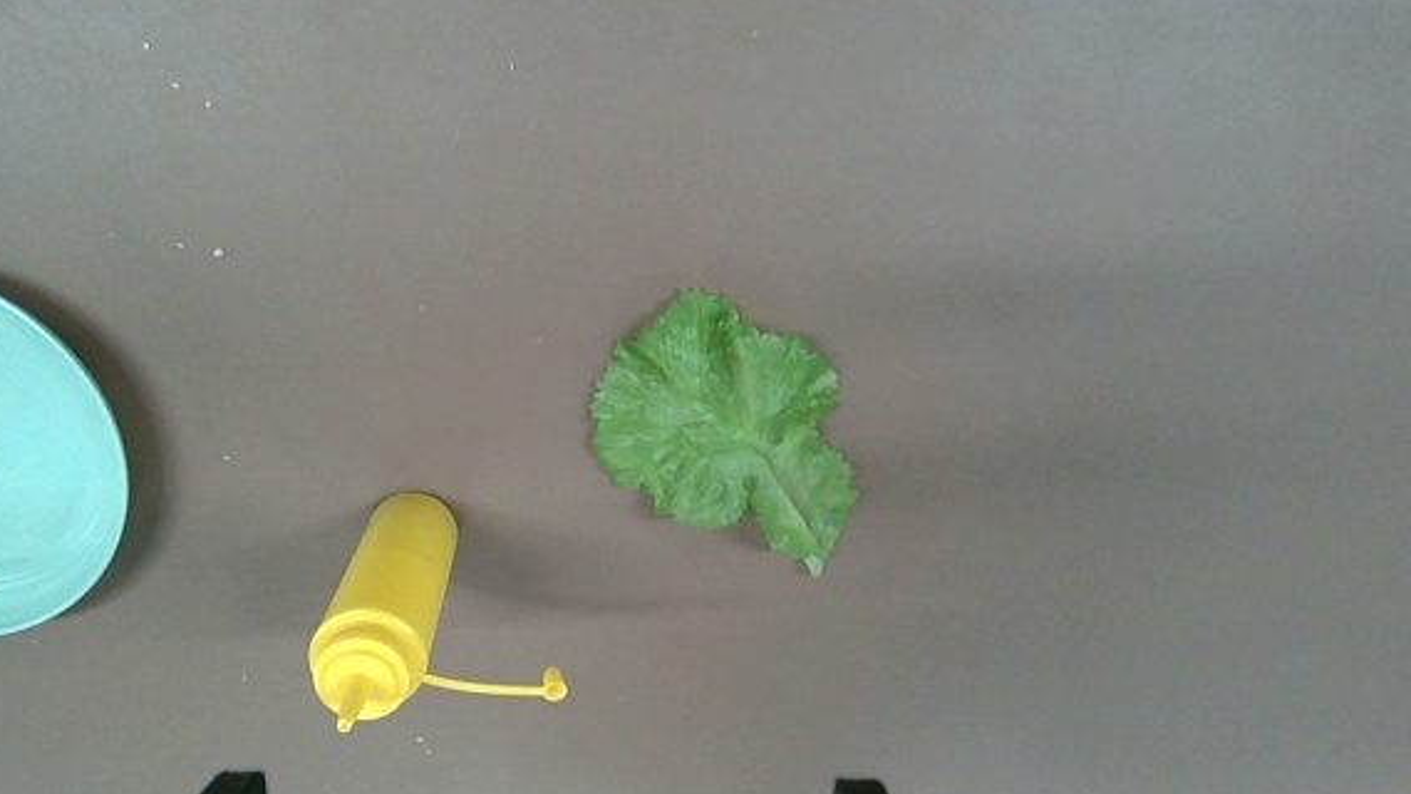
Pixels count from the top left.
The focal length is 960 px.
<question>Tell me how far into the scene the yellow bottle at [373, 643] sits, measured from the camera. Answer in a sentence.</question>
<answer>Seen from the camera, the yellow bottle at [373, 643] lies at a depth of 37.4 centimeters.</answer>
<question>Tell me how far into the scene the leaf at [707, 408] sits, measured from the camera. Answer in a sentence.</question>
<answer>Seen from the camera, the leaf at [707, 408] lies at a depth of 49.0 centimeters.</answer>
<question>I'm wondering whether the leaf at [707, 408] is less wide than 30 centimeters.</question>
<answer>Yes</answer>
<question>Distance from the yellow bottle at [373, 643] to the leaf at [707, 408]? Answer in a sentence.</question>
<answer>As the crow flies, the leaf at [707, 408] to the yellow bottle at [373, 643] is 20.6 centimeters.</answer>
